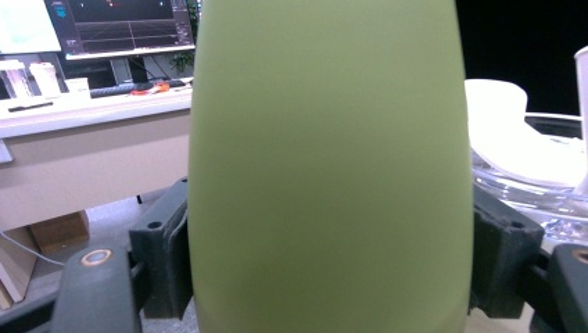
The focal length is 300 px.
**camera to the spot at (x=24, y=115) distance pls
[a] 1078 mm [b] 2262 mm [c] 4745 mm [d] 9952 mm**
a

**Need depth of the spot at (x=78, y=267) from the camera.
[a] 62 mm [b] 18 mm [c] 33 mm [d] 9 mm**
a

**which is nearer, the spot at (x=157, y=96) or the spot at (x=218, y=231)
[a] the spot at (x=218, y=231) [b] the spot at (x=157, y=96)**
a

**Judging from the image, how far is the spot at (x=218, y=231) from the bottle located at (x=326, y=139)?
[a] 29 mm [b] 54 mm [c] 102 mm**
a

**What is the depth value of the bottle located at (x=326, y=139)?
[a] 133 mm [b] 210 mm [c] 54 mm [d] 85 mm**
c

